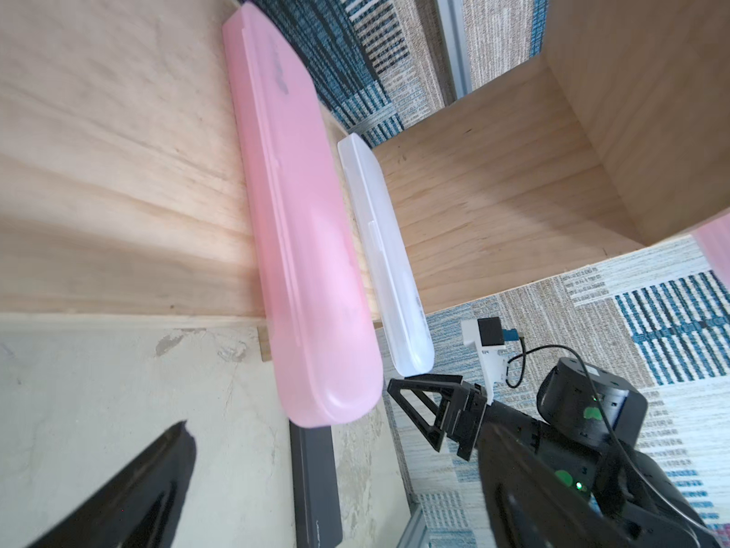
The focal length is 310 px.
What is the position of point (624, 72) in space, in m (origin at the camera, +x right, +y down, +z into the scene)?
(0.165, -0.120, 0.208)

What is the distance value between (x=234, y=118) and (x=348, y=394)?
13.3cm

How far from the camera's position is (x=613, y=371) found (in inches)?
25.15

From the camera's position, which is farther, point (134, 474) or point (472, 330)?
point (472, 330)

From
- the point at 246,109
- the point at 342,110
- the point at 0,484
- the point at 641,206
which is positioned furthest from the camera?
the point at 342,110

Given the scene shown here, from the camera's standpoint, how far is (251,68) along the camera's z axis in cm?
14.6

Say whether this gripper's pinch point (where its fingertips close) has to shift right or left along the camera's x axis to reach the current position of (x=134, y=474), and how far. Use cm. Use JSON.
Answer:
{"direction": "left", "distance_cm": 4.3}

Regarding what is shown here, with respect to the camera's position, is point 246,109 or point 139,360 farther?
point 139,360

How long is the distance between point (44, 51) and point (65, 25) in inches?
0.55

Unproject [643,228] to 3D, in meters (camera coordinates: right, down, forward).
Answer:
(0.217, -0.034, 0.260)

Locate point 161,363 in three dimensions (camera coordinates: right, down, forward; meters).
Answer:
(-0.197, 0.081, 0.282)

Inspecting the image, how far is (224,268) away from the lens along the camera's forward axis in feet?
0.361

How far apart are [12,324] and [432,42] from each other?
608 millimetres

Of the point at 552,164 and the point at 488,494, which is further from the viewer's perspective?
the point at 552,164

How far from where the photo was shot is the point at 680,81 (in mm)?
170

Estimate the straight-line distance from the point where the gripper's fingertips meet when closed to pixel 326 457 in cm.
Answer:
38.6

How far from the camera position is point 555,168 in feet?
0.970

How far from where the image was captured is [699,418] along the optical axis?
587 mm

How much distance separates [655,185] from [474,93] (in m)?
0.185

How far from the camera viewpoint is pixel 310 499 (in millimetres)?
378

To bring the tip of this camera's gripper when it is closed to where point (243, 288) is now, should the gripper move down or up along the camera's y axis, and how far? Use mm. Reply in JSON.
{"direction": "up", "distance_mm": 43}

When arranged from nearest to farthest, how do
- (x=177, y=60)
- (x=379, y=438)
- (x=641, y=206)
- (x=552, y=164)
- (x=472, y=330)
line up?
(x=177, y=60) → (x=641, y=206) → (x=552, y=164) → (x=472, y=330) → (x=379, y=438)

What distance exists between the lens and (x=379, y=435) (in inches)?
25.85

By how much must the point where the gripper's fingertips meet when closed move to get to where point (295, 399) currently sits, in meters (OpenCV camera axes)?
(-0.019, -0.003, 0.021)

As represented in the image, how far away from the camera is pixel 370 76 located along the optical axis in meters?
0.531

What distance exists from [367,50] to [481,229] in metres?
0.356

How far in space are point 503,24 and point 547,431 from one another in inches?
22.41
